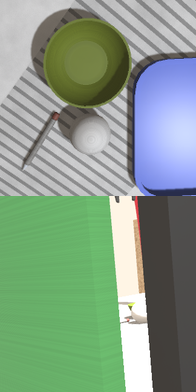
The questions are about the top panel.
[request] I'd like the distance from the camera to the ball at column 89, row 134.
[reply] 42.8 cm
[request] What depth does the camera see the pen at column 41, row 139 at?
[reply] 47.2 cm
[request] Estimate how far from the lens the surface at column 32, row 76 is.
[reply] 46.5 cm
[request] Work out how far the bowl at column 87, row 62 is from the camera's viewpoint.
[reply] 46.5 cm
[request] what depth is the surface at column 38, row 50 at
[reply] 46.1 cm
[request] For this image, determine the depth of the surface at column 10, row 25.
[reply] 45.3 cm
